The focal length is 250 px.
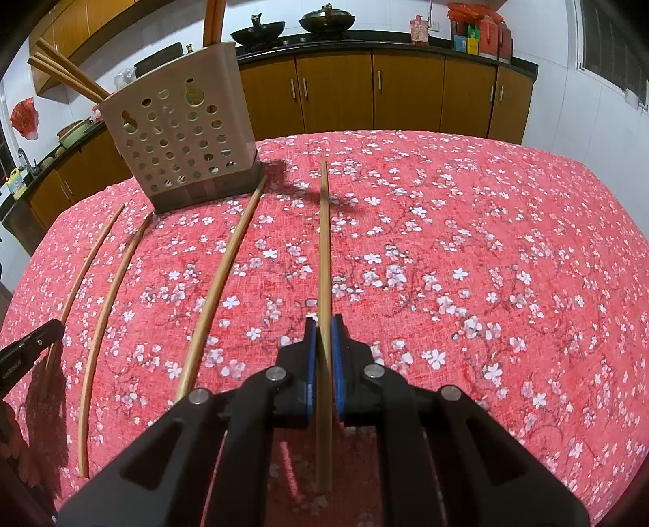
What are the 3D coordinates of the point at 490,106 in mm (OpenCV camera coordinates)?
(1046, -988, 1060)

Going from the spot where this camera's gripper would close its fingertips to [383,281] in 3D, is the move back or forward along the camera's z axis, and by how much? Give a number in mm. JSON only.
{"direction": "forward", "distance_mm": 18}

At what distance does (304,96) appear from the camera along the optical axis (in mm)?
1055

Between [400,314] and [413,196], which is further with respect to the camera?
[413,196]

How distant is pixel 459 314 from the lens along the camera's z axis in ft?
0.417

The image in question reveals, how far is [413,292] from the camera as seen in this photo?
0.140 m

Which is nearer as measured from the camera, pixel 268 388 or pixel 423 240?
pixel 268 388

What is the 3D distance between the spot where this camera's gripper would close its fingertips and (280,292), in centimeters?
3.9

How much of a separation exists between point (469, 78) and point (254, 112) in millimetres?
1233

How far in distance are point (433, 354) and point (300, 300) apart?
3.20 inches

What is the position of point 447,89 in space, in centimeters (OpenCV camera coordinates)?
(69.6, -98.4, 101.8)

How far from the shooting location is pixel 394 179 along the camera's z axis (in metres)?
0.220

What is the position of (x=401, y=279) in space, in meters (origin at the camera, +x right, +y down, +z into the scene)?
(0.048, 0.009, 0.147)

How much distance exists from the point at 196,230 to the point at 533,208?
0.331 metres

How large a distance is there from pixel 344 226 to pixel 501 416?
0.162m

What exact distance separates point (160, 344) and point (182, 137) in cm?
16.9

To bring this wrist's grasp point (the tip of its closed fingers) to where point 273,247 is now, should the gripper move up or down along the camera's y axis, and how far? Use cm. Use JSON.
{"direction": "up", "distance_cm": 4.8}

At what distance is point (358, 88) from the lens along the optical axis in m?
1.042

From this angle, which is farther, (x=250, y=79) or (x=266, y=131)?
(x=266, y=131)

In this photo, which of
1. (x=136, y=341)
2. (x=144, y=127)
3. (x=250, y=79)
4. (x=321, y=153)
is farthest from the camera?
(x=250, y=79)

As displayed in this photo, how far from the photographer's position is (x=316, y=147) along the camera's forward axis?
0.908 ft

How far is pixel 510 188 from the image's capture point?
207 millimetres

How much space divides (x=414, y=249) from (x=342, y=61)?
1.244m

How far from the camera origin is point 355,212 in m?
0.192

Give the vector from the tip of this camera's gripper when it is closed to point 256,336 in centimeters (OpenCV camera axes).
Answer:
(-3.8, 0.4, 0.2)

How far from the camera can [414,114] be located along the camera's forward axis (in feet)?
3.793

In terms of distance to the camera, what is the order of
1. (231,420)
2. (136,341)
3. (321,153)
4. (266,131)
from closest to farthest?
(231,420)
(136,341)
(321,153)
(266,131)
